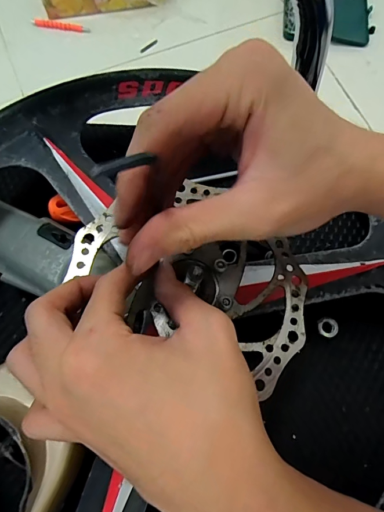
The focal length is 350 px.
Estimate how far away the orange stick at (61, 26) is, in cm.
99.2
